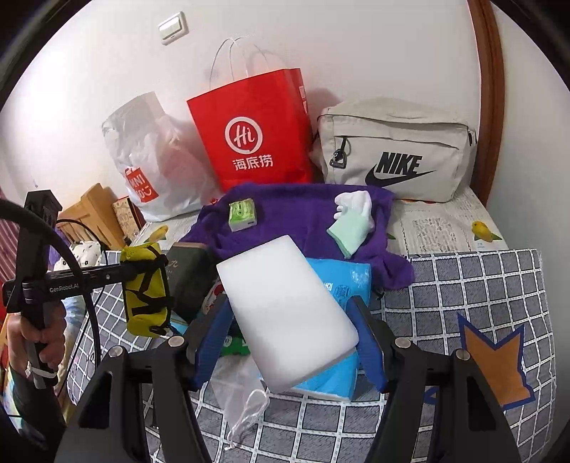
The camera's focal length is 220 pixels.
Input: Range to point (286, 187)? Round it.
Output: 46 centimetres
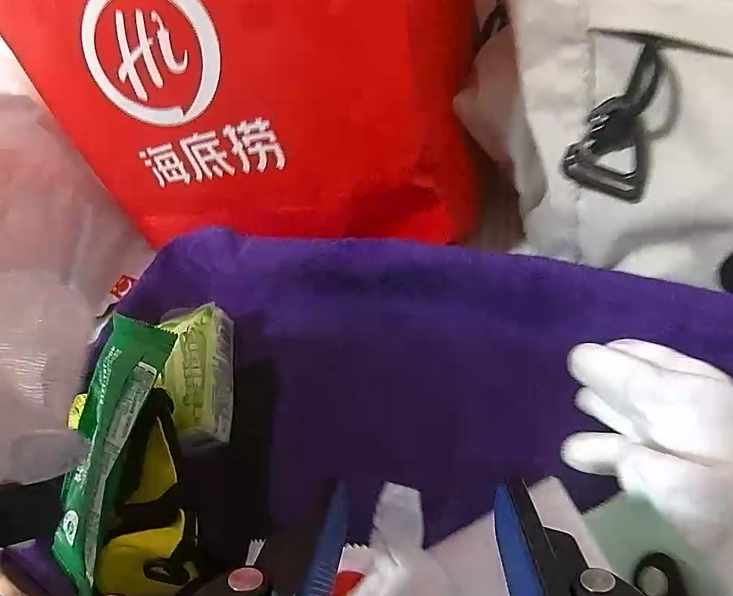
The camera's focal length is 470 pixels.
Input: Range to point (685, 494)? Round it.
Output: 10 centimetres
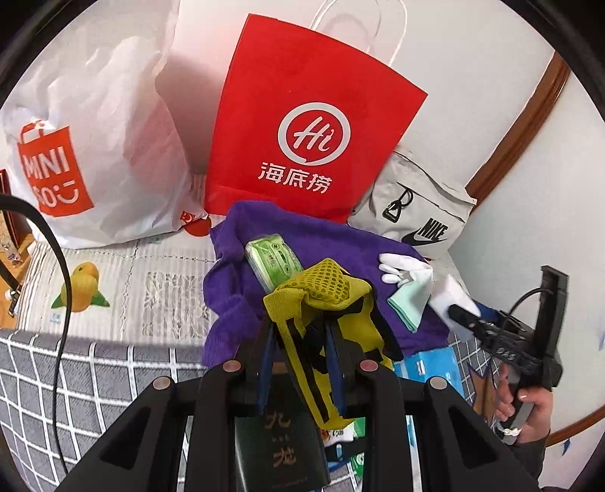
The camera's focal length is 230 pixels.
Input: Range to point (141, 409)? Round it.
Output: 5 centimetres
